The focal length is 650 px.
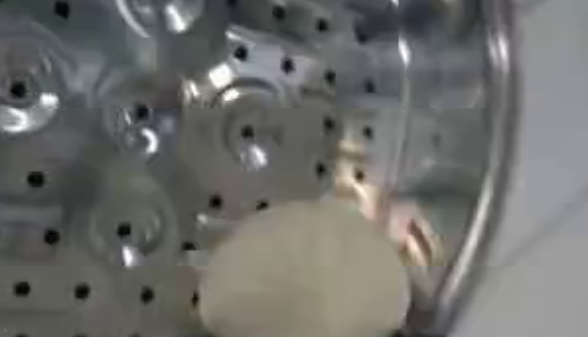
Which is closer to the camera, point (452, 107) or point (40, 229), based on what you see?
point (40, 229)

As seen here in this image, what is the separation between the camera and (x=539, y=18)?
598 millimetres

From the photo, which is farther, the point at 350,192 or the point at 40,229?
the point at 350,192

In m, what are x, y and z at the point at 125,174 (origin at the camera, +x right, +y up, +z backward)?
(-0.072, -0.003, -0.274)

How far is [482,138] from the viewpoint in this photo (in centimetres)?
29.2

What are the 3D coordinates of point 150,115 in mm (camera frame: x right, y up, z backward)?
(-62, 23, -277)

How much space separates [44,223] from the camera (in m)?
0.262

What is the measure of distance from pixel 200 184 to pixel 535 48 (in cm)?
42.2

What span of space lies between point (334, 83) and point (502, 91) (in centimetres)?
8.0

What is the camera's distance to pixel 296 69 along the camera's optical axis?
12.17 inches

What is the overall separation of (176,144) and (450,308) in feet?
0.455

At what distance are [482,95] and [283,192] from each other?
3.97 inches

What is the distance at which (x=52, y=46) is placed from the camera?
0.254 metres

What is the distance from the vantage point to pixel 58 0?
0.254 metres

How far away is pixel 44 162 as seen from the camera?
0.847 ft

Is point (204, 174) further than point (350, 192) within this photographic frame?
No

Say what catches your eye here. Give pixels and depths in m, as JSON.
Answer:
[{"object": "perforated steel tray", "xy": [18, 103], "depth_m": 0.250}]

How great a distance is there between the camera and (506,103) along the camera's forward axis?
28.3cm
